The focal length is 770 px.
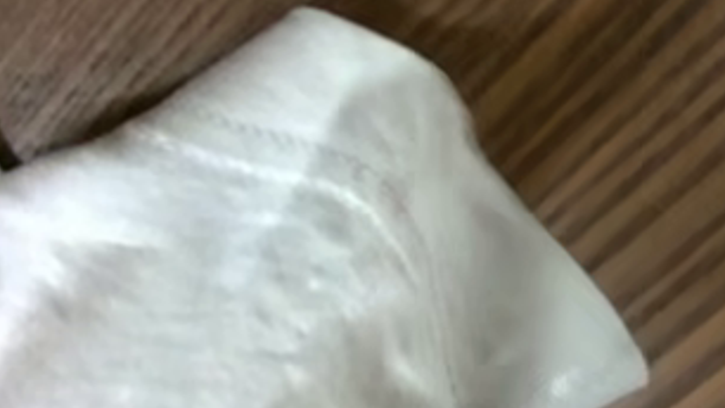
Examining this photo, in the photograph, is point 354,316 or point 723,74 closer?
point 723,74

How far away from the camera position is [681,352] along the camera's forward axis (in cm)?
12.2

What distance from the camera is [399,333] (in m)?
0.125

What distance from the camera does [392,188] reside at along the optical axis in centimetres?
11.8

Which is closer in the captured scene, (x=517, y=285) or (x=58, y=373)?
(x=517, y=285)

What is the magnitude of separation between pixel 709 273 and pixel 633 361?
0.064ft

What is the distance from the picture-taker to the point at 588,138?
113 millimetres

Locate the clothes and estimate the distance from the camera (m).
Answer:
[209,281], 0.129 m

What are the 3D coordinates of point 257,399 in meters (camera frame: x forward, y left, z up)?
(0.135, 0.017, -0.033)

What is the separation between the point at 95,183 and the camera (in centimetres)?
12.7

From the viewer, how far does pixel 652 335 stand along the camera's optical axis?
0.400 feet

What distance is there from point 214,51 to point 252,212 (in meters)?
0.025

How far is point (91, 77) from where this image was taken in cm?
12.7

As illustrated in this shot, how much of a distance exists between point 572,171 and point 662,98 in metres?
0.017

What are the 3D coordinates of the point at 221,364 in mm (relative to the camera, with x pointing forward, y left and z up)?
(134, 23, -26)

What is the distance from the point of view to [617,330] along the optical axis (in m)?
0.122

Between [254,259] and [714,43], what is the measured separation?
0.254 feet
